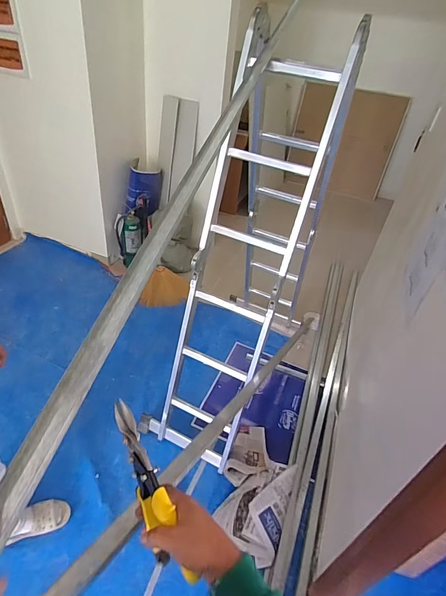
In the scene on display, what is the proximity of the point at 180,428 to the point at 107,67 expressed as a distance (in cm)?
215.3

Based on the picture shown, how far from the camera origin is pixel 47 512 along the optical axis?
1.426 meters

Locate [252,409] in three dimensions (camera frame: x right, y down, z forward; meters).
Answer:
(0.161, 0.615, 1.962)

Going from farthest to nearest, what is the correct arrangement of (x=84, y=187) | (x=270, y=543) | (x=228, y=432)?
(x=84, y=187)
(x=228, y=432)
(x=270, y=543)

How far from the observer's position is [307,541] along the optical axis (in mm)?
1465

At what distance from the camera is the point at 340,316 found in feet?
8.728

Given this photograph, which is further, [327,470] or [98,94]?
[98,94]

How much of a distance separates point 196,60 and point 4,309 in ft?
7.119

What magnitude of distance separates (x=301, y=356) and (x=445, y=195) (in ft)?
4.253

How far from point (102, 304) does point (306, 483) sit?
66.14 inches

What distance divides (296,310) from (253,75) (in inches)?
72.54

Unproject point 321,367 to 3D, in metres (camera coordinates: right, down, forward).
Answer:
(0.626, 0.441, 2.236)

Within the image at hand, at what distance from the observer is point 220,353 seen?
2257 mm

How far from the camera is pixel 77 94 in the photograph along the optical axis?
6.834ft

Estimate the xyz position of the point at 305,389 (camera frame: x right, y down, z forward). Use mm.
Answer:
(488, 537, 2089)

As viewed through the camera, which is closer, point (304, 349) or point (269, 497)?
point (269, 497)

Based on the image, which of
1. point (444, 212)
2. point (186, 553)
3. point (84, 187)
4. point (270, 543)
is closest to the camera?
point (186, 553)

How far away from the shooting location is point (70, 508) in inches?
57.98

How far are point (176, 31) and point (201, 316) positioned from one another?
1977 millimetres

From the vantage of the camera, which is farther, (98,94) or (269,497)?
(98,94)

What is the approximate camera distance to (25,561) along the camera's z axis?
4.280 ft

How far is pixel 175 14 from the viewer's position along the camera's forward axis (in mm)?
2262

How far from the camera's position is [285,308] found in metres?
2.498
